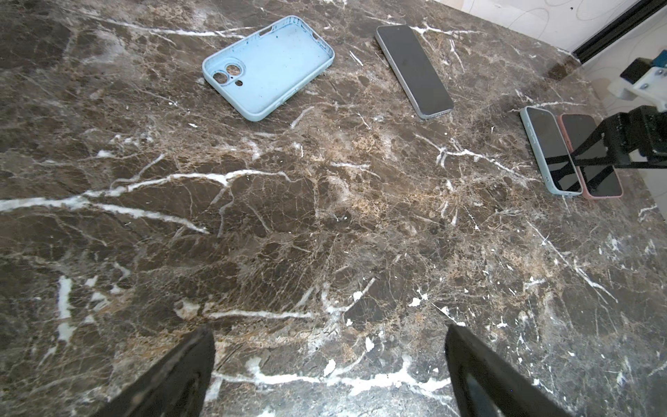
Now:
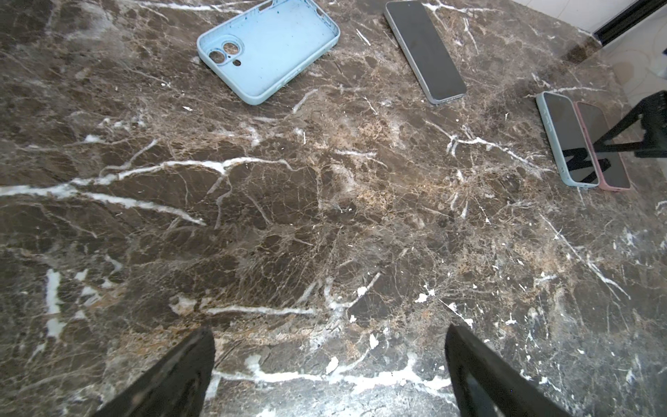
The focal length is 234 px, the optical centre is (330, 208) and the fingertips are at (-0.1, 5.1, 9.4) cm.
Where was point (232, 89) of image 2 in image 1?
[234, 107]
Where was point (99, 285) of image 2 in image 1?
[108, 291]
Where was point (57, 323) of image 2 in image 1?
[68, 327]
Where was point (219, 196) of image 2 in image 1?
[221, 206]
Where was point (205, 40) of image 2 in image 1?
[209, 63]
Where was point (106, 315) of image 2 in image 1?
[114, 319]
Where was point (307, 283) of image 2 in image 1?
[305, 288]
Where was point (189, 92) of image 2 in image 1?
[194, 110]
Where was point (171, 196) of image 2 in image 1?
[177, 207]
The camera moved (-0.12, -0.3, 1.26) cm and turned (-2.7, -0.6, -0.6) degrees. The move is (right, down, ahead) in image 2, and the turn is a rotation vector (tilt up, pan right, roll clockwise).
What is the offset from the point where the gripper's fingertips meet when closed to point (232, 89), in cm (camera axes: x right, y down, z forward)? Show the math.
Match in image 1: (234, 107)
Lens distortion: small
Without the rotation = (234, 107) rotated by (2.7, 0.6, 0.6) degrees = (236, 93)
Parallax in x = 236 - 232 = 4 px, too small to triangulate
Depth ≈ 21.7 cm
Right of the camera ≈ -9.1 cm
Down from the camera ≈ -10.4 cm
Offset = (right, down, depth) - fingertips = (-9.1, -10.4, 21.7) - (-0.1, 5.1, 9.4) = (-9.0, -15.5, 12.3) cm
If I closed now, would that point be between the fingertips? no
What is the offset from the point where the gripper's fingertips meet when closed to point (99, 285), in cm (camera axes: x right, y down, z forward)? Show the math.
Match in image 1: (108, 291)
Lens distortion: small
Without the rotation = (108, 291) rotated by (2.7, 0.6, 0.6) degrees = (115, 276)
Parallax in x = 115 - 99 = 16 px
Pixels from centre = 115 - 330 = -215 px
Depth = (focal length * move right - pixels from centre * move ahead) / parallax = (234 * (-0.12) - (-215) * 1.26) / 16 = (-28.08 - (-270.9)) / 16 = 242.82 / 16 = 15.2 cm
Right of the camera ≈ -15.0 cm
Down from the camera ≈ 4.7 cm
Offset = (right, down, depth) - fingertips = (-15.0, 4.7, 15.2) - (-0.1, 5.1, 9.4) = (-14.9, -0.4, 5.8) cm
If I closed now, would that point be between the fingertips? no
